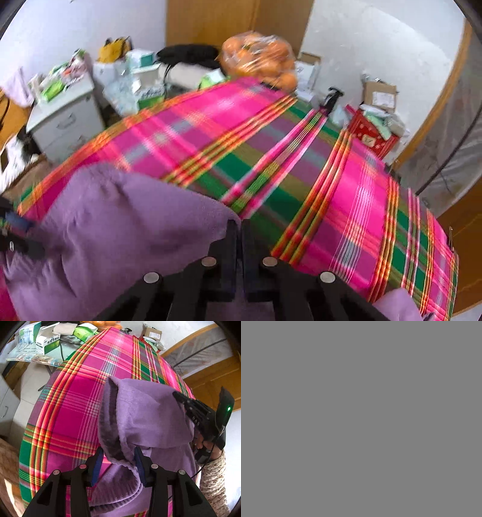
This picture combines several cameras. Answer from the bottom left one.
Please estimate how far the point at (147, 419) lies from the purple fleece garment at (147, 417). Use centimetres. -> 0.5 cm
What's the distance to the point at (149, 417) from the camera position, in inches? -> 7.0 in
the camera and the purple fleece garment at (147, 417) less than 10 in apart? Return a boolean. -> true
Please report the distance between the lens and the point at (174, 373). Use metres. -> 0.391 m
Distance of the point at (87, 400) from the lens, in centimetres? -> 14.2 cm
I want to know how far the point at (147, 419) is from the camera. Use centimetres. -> 17.5 cm
